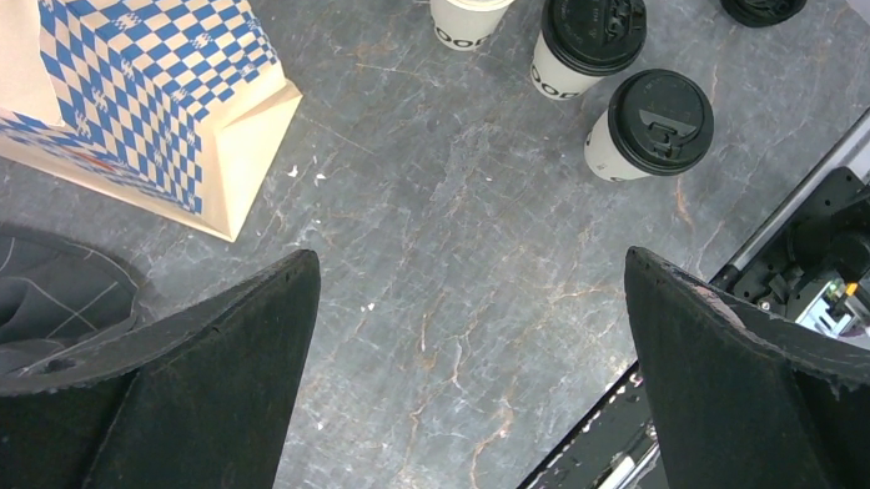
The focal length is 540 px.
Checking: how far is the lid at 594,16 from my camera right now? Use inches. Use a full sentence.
The camera is separated from the lid at 594,16 by 17.3 in.
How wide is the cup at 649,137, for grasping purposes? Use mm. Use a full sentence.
The true width of the cup at 649,137 is 100 mm.
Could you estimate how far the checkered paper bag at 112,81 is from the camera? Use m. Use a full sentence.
The estimated depth of the checkered paper bag at 112,81 from the camera is 0.282 m.
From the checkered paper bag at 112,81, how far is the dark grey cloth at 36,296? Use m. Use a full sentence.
A string stretched from the checkered paper bag at 112,81 to the dark grey cloth at 36,296 would measure 0.247 m.
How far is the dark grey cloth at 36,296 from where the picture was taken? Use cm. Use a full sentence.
The range from the camera to the dark grey cloth at 36,296 is 41.7 cm.
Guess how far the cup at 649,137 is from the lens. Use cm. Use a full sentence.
From where the picture was taken, the cup at 649,137 is about 42.7 cm away.
